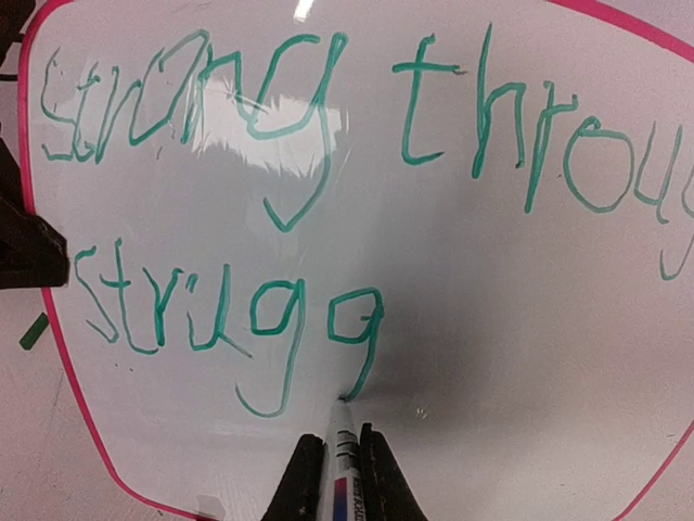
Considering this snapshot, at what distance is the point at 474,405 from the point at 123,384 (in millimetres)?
156

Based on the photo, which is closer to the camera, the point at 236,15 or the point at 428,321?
the point at 236,15

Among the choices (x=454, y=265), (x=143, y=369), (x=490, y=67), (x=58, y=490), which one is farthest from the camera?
(x=58, y=490)

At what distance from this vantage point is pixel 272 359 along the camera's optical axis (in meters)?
0.134

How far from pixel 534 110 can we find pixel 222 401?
157 mm

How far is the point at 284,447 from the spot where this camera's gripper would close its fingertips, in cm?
7.1

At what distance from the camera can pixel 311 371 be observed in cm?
13.5

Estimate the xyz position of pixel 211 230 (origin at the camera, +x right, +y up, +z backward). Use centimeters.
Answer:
(-4.2, 1.0, -11.8)

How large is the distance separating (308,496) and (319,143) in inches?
3.59

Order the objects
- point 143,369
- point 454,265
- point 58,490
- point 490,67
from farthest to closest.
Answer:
point 58,490 > point 143,369 > point 454,265 > point 490,67

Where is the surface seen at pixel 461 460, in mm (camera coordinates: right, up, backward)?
(55, -90, -146)

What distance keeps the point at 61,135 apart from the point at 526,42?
163 mm

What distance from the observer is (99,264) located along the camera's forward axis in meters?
0.127

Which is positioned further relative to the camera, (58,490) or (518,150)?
(58,490)

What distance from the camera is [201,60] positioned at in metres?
0.098

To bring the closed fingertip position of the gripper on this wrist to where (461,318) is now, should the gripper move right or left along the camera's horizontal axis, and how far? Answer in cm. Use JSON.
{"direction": "right", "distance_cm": 3.9}

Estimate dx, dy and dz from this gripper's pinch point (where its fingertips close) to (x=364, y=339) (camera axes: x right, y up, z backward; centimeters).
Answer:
(0.7, 2.4, -3.4)

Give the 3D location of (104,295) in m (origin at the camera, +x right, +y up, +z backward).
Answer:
(-0.096, -0.014, -0.132)

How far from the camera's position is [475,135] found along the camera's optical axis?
10.1 cm

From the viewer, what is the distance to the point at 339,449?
0.082 metres

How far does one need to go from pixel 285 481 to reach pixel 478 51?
12.1cm

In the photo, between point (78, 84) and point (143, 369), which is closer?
point (78, 84)

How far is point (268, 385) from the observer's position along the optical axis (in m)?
0.139

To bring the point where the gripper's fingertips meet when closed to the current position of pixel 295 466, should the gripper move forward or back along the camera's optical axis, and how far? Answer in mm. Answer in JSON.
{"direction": "back", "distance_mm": 20}

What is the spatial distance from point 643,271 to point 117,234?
0.650ft

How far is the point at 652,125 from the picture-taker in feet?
0.297

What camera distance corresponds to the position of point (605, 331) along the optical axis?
119 mm
